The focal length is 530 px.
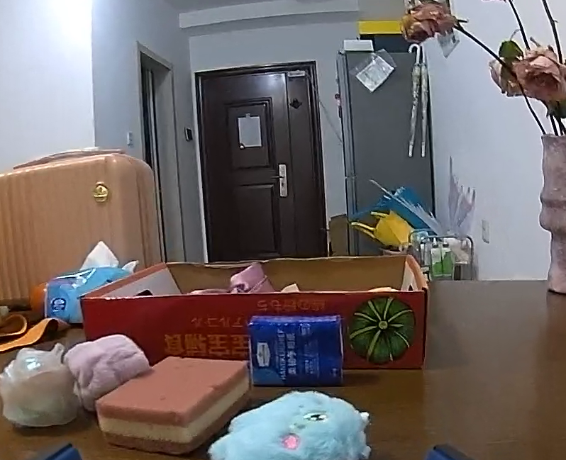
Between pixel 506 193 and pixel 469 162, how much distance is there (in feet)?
1.876

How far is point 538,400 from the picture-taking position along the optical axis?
35.0 cm

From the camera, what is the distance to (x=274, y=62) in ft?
16.207

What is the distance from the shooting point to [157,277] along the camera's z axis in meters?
0.652

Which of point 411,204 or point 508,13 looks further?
point 411,204

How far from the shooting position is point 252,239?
5086mm

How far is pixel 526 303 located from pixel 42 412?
23.64 inches

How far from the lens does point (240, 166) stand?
505.4 centimetres

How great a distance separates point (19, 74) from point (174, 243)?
194.1 centimetres

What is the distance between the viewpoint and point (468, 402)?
1.180ft

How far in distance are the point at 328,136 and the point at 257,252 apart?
4.304 feet

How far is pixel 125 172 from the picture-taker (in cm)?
77.8

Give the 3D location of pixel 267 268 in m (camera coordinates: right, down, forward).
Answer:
(-0.019, 0.050, 0.671)

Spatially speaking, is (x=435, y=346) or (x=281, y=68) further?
(x=281, y=68)

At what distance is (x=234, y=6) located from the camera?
4.692 meters

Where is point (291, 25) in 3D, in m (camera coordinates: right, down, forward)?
(0.103, -2.006, 4.865)

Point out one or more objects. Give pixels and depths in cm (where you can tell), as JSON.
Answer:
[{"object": "pink rolled towel", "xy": [109, 365], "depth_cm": 35.2}, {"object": "crumpled clear plastic wrap", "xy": [35, 388]}, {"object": "blue tissue pack", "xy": [297, 349], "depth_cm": 40.8}, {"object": "red cardboard box", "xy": [184, 334], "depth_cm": 46.5}, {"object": "blue plush toy", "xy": [292, 444], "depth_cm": 24.5}, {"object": "pink-and-cream sponge", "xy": [176, 406], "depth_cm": 30.3}]

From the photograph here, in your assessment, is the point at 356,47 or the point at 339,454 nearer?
the point at 339,454
